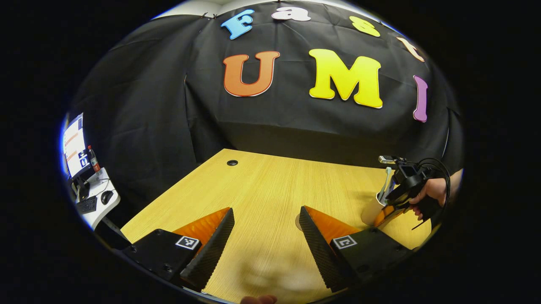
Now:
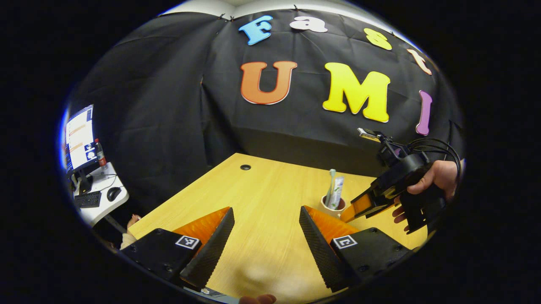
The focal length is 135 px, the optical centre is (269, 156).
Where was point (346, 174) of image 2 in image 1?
[340, 165]
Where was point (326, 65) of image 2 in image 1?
[310, 51]
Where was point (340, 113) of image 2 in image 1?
[328, 100]
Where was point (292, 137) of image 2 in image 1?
[279, 128]
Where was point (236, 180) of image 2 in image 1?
[223, 176]
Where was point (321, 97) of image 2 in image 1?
[307, 84]
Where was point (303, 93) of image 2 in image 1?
[287, 82]
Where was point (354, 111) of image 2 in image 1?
[344, 97]
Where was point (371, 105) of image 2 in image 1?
[362, 91]
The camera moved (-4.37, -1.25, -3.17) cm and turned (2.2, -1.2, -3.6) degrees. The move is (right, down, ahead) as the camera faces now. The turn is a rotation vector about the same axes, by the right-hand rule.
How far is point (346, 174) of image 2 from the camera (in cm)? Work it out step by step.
Match in image 1: (340, 165)
Lens distortion: too large to triangulate
Estimated depth ~ 61.1 cm
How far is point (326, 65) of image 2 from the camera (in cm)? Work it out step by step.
Match in image 1: (310, 51)
Lens distortion: too large to triangulate
Estimated depth ~ 45.3 cm
